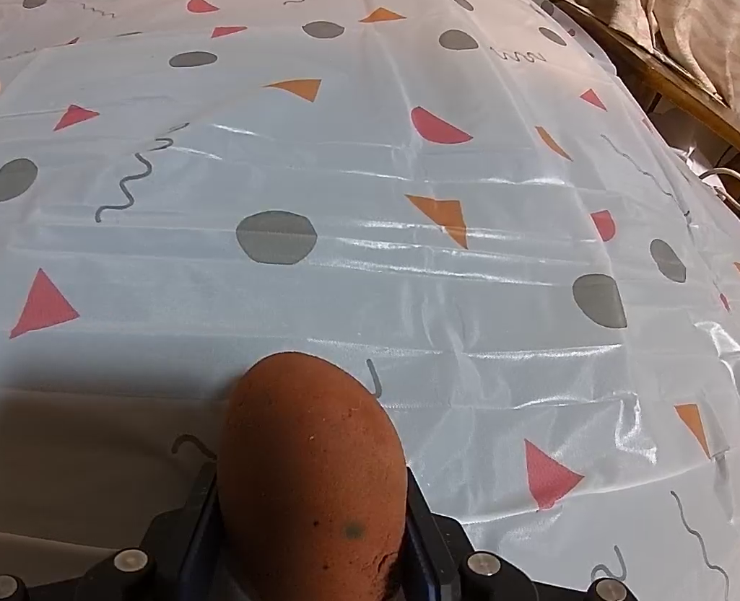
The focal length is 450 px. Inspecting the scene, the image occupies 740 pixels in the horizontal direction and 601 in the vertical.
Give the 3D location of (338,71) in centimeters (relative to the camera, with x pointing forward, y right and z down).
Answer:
(25.0, -1.5, -14.3)

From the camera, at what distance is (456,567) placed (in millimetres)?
75

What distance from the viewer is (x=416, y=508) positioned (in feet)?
0.307

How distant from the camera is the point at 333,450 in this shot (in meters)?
0.085

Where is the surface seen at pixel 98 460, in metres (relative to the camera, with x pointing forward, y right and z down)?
(0.103, -0.077, 0.044)

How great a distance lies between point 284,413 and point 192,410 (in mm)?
47

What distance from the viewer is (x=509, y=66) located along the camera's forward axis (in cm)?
28.4

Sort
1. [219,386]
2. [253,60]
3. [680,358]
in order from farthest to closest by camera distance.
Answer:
[253,60]
[680,358]
[219,386]

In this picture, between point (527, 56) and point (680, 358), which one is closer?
point (680, 358)

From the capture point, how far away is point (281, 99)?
0.222m

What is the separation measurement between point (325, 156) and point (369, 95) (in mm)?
69

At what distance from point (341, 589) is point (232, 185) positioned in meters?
0.155

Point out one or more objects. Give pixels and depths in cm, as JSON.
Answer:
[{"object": "sponge", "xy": [312, 499], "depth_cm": 8.0}, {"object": "glossy pale cloth", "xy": [377, 261], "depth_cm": 16.8}]

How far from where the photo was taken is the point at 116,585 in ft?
0.186

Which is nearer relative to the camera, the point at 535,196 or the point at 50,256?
the point at 50,256

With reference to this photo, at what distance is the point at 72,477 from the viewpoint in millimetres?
98

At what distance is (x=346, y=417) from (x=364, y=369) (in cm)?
5.0

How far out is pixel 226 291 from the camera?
0.146 m
